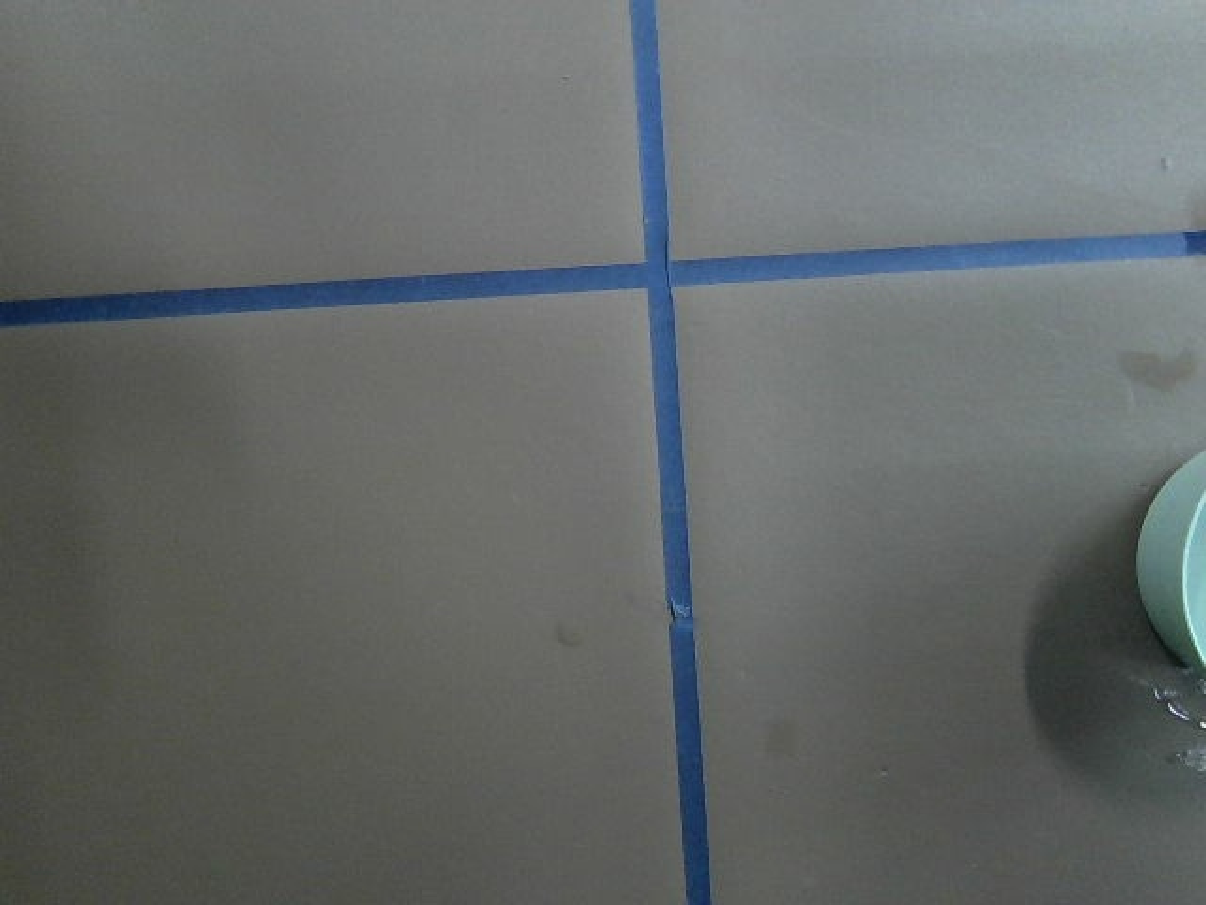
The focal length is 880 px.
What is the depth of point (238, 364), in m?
0.336
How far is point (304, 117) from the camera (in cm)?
33.5
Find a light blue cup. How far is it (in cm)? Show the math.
Pixel: (1171, 560)
Endpoints: (1171, 477), (1171, 649)
Size in the image = 649 - 477 = 172 px
Physical size ≈ 6.7 cm
Depth = focal length * physical size / size in the image = 880 * 6.7 / 172 = 34.3 cm
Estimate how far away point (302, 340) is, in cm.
33.7
